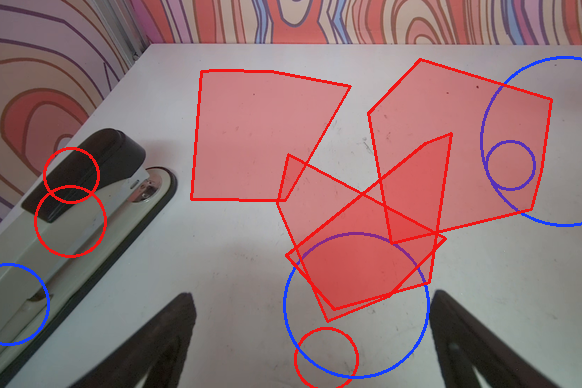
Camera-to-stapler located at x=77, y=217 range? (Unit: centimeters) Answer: 14.6 cm
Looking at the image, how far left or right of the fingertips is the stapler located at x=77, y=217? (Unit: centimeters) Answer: 14.1 cm to the left
